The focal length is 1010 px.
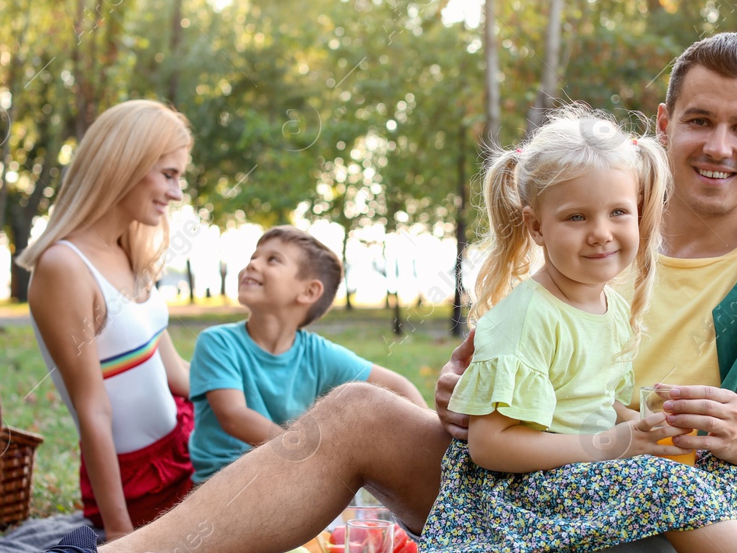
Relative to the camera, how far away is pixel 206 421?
3836 mm

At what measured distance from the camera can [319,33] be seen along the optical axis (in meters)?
18.6

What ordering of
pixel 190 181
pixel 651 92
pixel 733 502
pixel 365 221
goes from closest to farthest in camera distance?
pixel 733 502
pixel 651 92
pixel 365 221
pixel 190 181

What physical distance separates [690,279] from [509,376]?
813 millimetres

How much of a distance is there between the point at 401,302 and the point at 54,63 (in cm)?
1171

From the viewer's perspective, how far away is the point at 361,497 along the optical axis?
13.4ft

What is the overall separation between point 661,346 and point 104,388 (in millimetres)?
1942

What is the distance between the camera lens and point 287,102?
23619 mm

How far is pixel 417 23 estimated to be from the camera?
16554 mm

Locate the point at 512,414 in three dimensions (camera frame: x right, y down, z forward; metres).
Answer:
(0.33, 0.32, 2.33)

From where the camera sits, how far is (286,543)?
269 centimetres

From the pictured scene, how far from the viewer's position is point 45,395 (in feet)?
30.1

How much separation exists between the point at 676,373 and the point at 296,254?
5.91 ft

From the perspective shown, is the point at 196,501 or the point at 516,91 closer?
the point at 196,501

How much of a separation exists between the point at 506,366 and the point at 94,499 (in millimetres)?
2088

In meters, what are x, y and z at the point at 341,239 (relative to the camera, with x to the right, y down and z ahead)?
(-0.45, -0.63, 17.43)

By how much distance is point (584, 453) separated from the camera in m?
2.38

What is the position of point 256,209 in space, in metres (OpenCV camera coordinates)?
(-2.21, -1.34, 20.44)

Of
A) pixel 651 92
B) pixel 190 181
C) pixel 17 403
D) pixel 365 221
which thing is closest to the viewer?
pixel 17 403

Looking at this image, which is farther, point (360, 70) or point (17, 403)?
point (360, 70)

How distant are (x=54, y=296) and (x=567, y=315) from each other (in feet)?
6.38

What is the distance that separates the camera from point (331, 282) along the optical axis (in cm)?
412

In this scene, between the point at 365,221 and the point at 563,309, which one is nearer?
the point at 563,309
